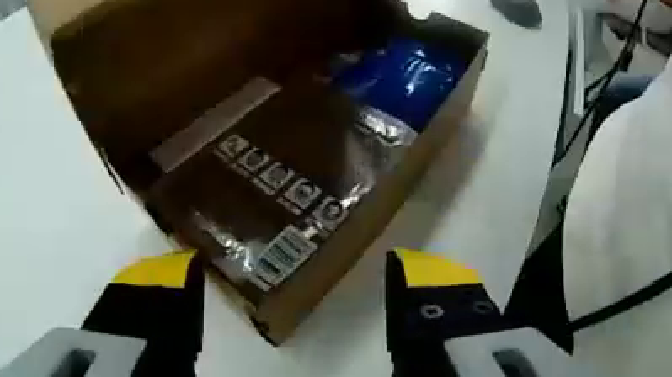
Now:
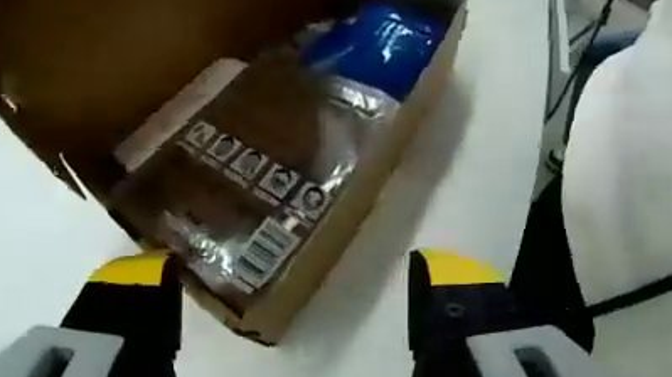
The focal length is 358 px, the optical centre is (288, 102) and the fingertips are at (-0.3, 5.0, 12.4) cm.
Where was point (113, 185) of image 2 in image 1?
[151, 184]
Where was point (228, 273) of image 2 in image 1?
[248, 271]
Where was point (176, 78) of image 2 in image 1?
[214, 93]
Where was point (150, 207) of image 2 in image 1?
[182, 206]
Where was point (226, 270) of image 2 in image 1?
[247, 267]
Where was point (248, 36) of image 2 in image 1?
[284, 61]
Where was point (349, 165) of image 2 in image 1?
[367, 185]
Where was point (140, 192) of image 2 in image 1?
[174, 192]
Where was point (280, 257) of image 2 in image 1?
[297, 260]
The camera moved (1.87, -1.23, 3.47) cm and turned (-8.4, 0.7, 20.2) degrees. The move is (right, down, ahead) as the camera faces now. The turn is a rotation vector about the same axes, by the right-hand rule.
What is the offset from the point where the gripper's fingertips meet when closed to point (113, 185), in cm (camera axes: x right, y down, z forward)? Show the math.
Same point in image 1: (151, 184)
Lens distortion: too large to triangulate
Estimated depth ~ 20.2 cm
Right of the camera ~ -11.0 cm
Down from the camera ~ 5.3 cm
From the fingertips = (right, down, depth) - fingertips = (-11.0, 5.3, 20.2) - (-0.3, 5.0, 12.4) = (-10.7, 0.3, 7.8) cm
Is that point where the fingertips would close? no
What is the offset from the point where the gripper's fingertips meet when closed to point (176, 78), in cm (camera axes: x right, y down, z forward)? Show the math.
Same point in image 1: (214, 93)
Lens distortion: too large to triangulate
Estimated depth ~ 24.1 cm
Right of the camera ~ -7.9 cm
Down from the camera ~ -1.7 cm
From the fingertips = (right, down, depth) - fingertips = (-7.9, -1.7, 24.1) - (-0.3, 5.0, 12.4) = (-7.6, -6.7, 11.7) cm
Is that point where the fingertips would close? no
